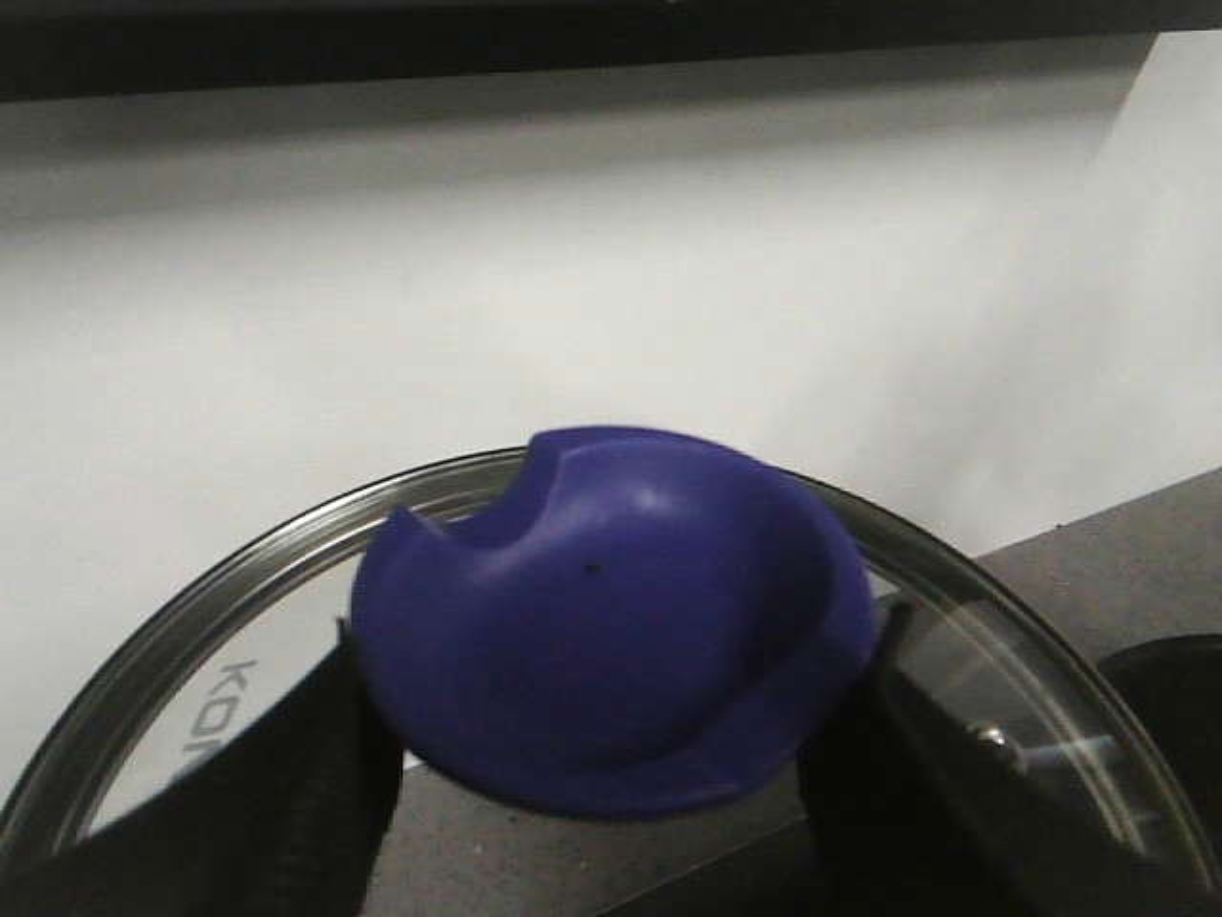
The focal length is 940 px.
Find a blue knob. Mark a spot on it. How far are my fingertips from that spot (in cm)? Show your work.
Where the fingertips would meet: at (608, 688), depth ≈ 11.6 cm
Blue knob: at (617, 644), depth ≈ 10.9 cm
Forward = object depth - fingertip depth = 10.9 - 11.6 = -0.7 cm
Right of the fingertips ≈ 0.1 cm
Down from the fingertips ≈ -0.7 cm
Distance = √(forward² + right² + down²) = √((-0.7)² + 0.1² + (-0.7)²) = 1.0 cm
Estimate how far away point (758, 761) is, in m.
0.091
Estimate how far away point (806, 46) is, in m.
0.288
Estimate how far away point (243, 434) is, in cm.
31.5
